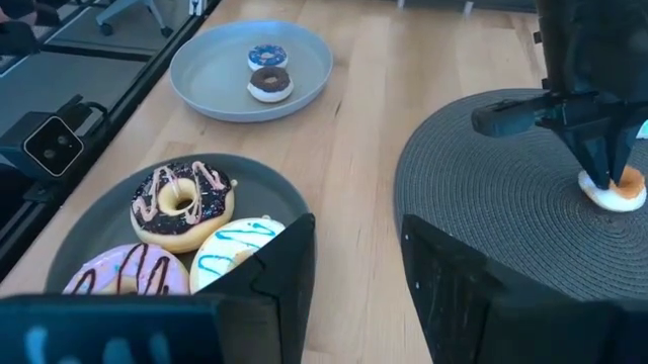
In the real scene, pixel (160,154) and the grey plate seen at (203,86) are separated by 106 millimetres, point to point.
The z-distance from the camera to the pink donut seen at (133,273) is 223 millimetres.
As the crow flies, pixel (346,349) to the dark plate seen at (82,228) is 225 millimetres.
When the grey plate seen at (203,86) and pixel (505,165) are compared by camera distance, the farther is the grey plate seen at (203,86).
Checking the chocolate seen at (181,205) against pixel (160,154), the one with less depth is the chocolate seen at (181,205).
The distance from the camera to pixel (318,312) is 241 millimetres.
